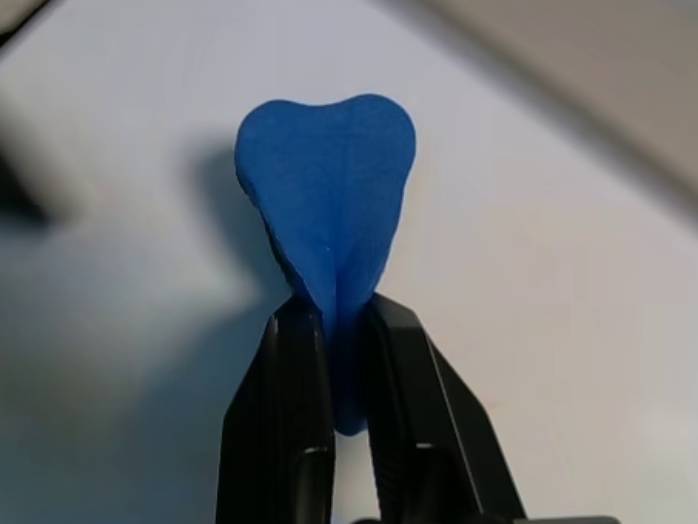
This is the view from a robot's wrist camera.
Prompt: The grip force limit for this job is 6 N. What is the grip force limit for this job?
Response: The grip force limit is 6 N.

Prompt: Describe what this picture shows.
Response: Two black gripper jaws pinch the narrow part of a blue object with a wide, two-lobed top, above a pale surface with a soft shadow on it.

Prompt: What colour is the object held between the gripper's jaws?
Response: The held object is blue.

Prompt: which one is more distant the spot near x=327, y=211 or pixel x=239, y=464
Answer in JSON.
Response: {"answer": "spot near x=327, y=211"}

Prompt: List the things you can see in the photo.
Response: There is a blue object, a pair of black gripper jaws, a pale surface with a shadow on it, a blurry beige area at the upper right and blurry dark shapes at the left.

